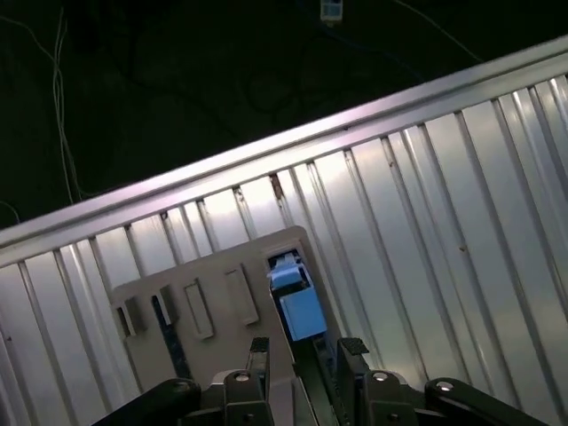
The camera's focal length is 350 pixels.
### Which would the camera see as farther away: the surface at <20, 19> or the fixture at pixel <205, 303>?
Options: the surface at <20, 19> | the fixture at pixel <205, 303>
the surface at <20, 19>

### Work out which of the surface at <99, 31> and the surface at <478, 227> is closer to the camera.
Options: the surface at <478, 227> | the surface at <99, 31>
the surface at <478, 227>

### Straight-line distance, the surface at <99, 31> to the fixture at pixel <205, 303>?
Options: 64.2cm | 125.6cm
125.6cm

